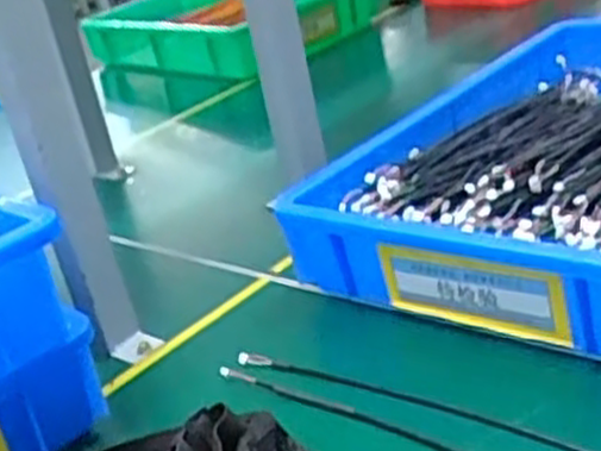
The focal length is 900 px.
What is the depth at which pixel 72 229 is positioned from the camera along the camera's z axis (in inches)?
24.77

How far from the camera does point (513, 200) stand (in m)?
0.594

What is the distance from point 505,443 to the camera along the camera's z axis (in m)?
0.471

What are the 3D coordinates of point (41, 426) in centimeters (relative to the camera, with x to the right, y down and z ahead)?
(-15.5, 12.0, 53.0)

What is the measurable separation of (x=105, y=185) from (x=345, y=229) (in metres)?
0.500

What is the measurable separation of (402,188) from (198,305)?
0.221m

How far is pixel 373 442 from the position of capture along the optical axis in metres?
0.497

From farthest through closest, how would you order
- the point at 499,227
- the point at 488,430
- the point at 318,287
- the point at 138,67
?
the point at 138,67 > the point at 318,287 > the point at 499,227 > the point at 488,430

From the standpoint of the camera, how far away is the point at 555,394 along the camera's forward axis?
49.9 cm

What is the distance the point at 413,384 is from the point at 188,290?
0.973ft

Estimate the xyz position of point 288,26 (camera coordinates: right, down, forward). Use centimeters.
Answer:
(-1.0, -16.5, 75.7)

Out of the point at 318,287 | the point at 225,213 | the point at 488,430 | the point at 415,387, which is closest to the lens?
the point at 488,430

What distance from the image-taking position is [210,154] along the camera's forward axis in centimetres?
112.6

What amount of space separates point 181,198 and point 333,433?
64.8 cm

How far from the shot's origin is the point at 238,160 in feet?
3.605

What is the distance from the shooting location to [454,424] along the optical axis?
49.1cm

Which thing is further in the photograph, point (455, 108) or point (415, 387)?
point (455, 108)

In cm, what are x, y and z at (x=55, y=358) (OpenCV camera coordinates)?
(-14.3, 7.7, 51.8)

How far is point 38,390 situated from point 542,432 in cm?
28.4

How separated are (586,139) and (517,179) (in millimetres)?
89

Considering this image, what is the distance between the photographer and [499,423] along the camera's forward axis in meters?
0.486

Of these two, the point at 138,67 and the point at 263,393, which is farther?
the point at 138,67
